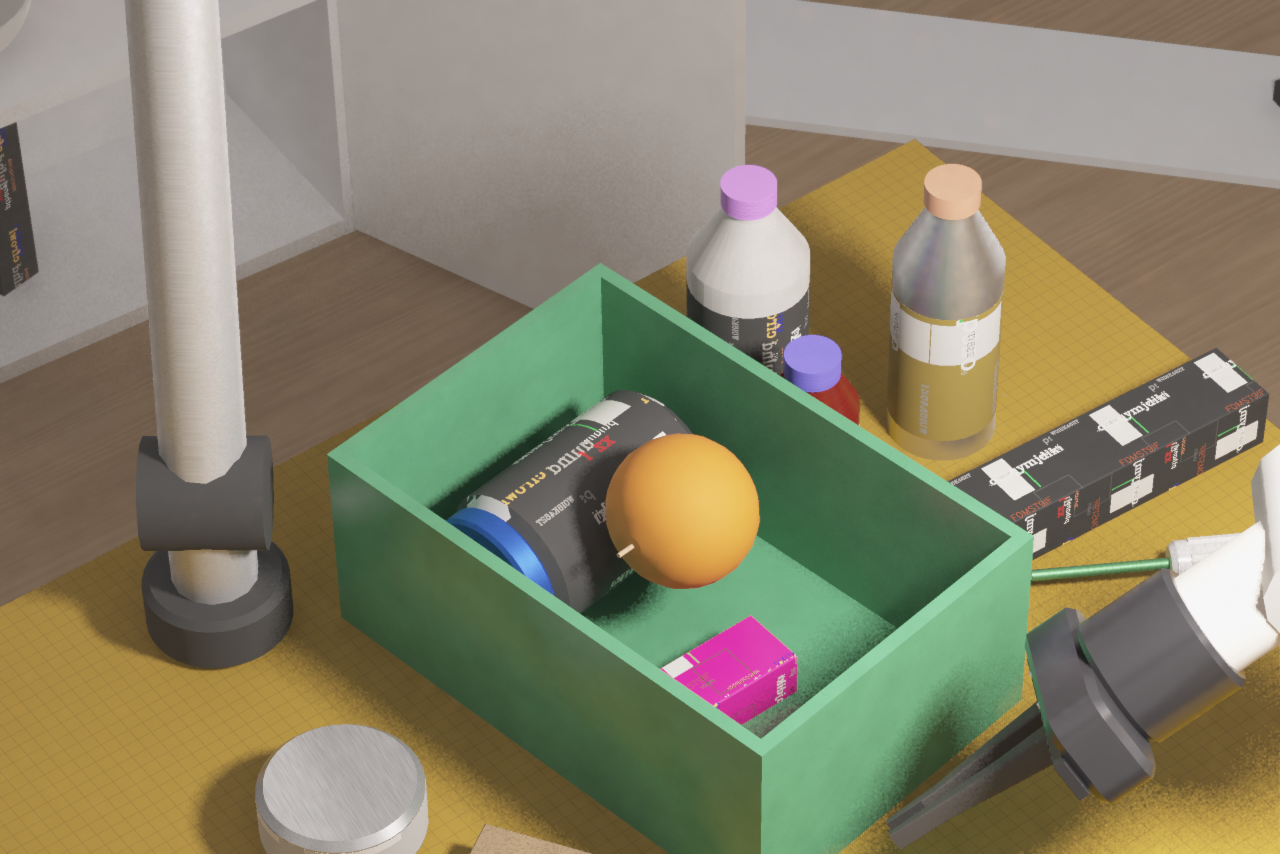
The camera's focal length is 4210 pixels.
Which is at a greater distance from the camera, point (138, 379) or the bottle at (945, 322)?
A) the bottle at (945, 322)
B) point (138, 379)
B
Which is at a greater distance from the camera, the can at (342, 794) or point (847, 118)?
A) the can at (342, 794)
B) point (847, 118)
B
Where along the depth axis is the box at (1123, 451), counting from the camera?
A) 127 cm
B) 225 cm
B
Guess how far point (616, 707) is from the lens.
A) 507 cm
B) 323 cm
C) 795 cm
D) 206 cm
D
From this vantage point, how far off is point (789, 411)?
A) 217 cm
B) 135 cm
C) 350 cm
A
Of point (1087, 769) and point (759, 298), which has the smaller depth?
A) point (1087, 769)
B) point (759, 298)
A
How distant is the box at (1123, 451) from the can at (342, 794)?
A) 11 cm
B) 17 cm
C) 29 cm
D) 47 cm
D
How much is the distance from the bottle at (945, 322) to point (759, 298)?
A) 10 cm
B) 18 cm
A
